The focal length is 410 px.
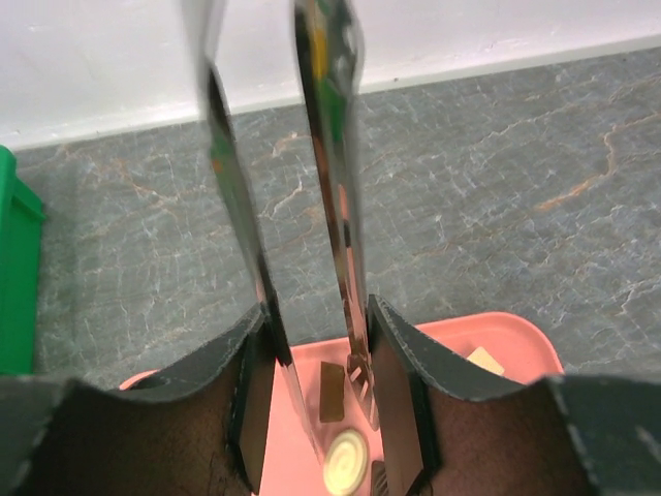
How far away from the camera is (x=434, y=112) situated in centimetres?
39.0

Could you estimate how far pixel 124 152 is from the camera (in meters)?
0.406

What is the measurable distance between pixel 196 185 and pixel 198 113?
0.305ft

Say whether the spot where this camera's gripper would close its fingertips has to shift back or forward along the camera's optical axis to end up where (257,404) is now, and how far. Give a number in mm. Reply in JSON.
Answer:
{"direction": "back", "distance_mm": 48}

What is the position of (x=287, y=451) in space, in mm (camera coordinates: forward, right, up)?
(257, -26, -129)

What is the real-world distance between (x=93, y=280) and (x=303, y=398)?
0.679ft

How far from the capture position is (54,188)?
0.392 meters

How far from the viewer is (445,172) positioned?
0.354 metres

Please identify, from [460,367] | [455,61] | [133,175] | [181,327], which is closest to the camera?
[460,367]

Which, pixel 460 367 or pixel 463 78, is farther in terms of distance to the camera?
pixel 463 78

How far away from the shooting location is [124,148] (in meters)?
0.409

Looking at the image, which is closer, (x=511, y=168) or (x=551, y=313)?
(x=551, y=313)

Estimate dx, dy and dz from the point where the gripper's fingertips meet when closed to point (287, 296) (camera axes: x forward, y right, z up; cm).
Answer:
(16.3, -3.0, -1.6)

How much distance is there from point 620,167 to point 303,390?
0.319m

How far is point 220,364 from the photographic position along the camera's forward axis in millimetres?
85

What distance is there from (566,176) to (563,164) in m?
0.013

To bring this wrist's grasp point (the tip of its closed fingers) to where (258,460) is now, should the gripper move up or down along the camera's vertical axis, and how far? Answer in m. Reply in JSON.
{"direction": "down", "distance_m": 0.035}

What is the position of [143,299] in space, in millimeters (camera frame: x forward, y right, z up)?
(323, -149, -41)

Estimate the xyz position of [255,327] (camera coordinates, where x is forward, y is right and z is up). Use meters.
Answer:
(0.111, -0.020, -0.021)

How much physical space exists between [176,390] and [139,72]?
41.4cm

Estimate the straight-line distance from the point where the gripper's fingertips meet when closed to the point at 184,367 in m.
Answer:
0.071

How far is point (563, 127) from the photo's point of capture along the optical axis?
0.365 metres

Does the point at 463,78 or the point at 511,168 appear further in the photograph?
the point at 463,78

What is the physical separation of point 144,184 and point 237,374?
0.348 metres

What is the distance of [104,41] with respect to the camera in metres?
0.366

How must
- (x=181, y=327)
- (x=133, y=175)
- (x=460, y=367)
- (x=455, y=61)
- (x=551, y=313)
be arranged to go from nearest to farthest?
(x=460, y=367)
(x=551, y=313)
(x=181, y=327)
(x=133, y=175)
(x=455, y=61)

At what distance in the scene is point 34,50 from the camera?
1.193ft
